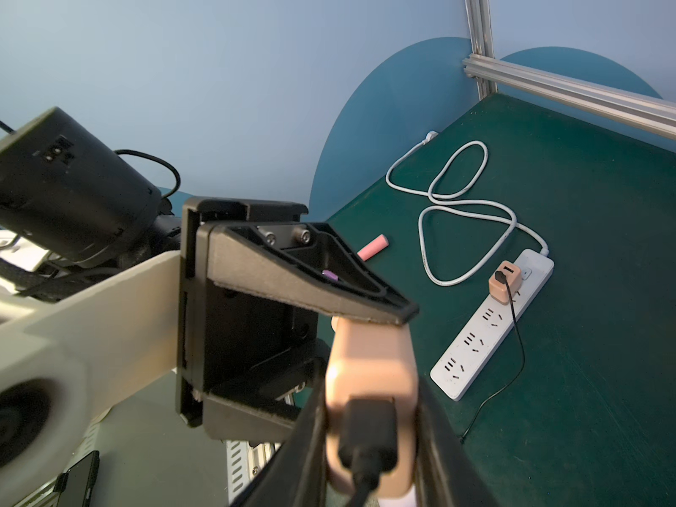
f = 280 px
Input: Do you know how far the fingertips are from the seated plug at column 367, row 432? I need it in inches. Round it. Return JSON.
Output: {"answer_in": 1}
